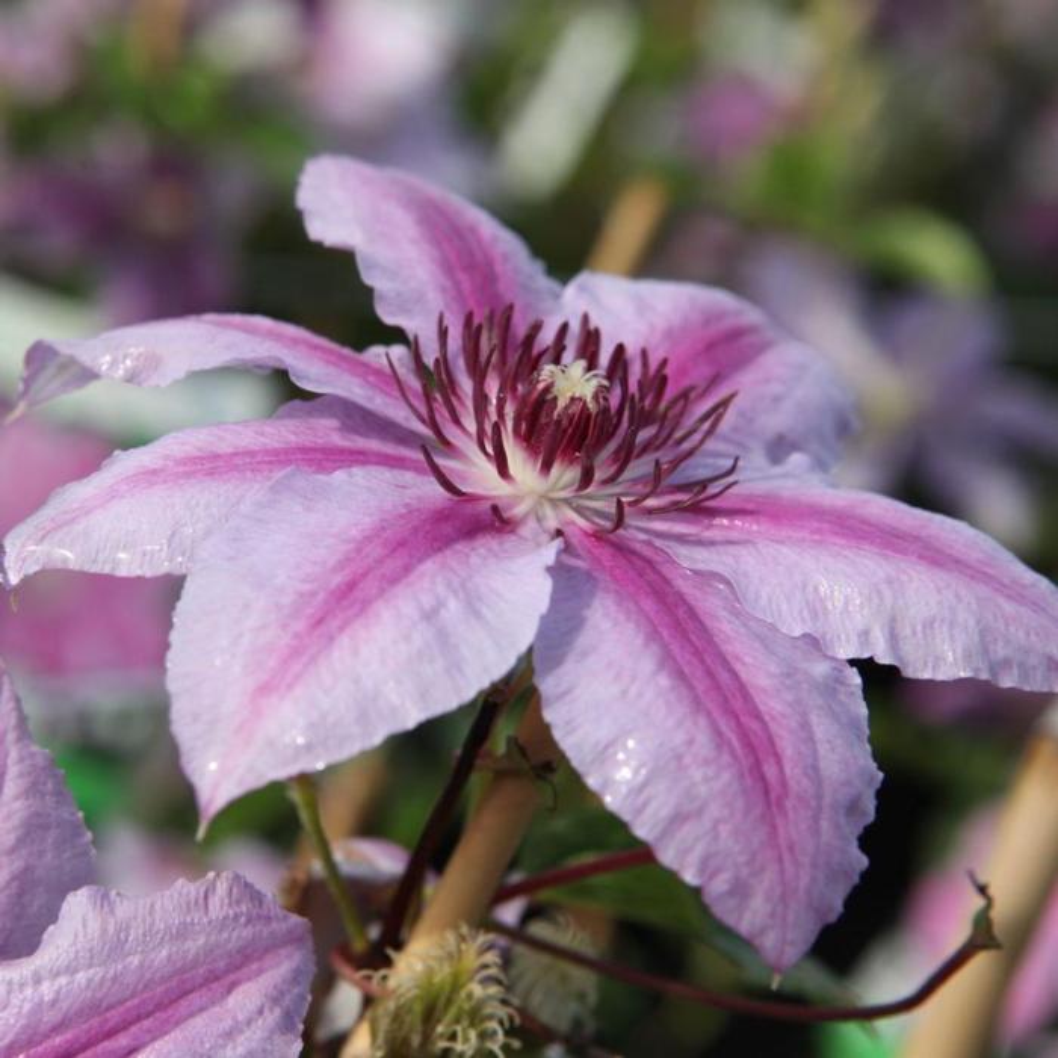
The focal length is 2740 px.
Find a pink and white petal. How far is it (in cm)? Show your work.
Pixel: (709, 738)
Opposite edges: (570, 538), (839, 910)
Apparent size = sqrt((839 - 570)^2 + (910 - 538)^2) = 459 px
True size ≈ 5.3 cm
Distance = focal length * true size / apparent size = 2740 * 5.3 / 459 = 31.6 cm
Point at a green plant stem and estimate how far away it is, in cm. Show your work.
Pixel: (325, 857)
Opposite edges: (295, 776), (361, 948)
Apparent size = sqrt((361 - 295)^2 + (948 - 776)^2) = 184 px
True size ≈ 2.4 cm
Distance = focal length * true size / apparent size = 2740 * 2.4 / 184 = 35.7 cm
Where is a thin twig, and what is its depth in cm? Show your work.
Pixel: (779, 1008)
Opposite edges: (493, 931), (996, 945)
Apparent size = sqrt((996 - 493)^2 + (945 - 931)^2) = 503 px
True size ≈ 6.6 cm
Distance = focal length * true size / apparent size = 2740 * 6.6 / 503 = 36.0 cm
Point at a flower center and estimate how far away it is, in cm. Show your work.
Pixel: (563, 425)
Opposite edges: (399, 386), (735, 467)
Apparent size = sqrt((735 - 399)^2 + (467 - 386)^2) = 346 px
True size ≈ 4.7 cm
Distance = focal length * true size / apparent size = 2740 * 4.7 / 346 = 37.2 cm
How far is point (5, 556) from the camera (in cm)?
33.2
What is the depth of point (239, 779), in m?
0.301
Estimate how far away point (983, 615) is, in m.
0.340
